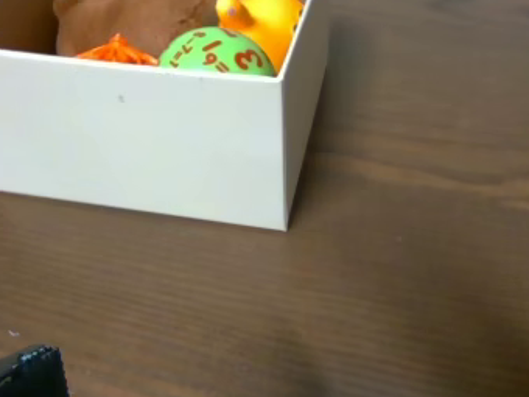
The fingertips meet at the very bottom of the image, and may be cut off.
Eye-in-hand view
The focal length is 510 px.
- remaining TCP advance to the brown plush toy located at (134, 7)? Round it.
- The brown plush toy located at (134, 7): 27 cm.
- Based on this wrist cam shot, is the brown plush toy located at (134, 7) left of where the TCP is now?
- Yes.
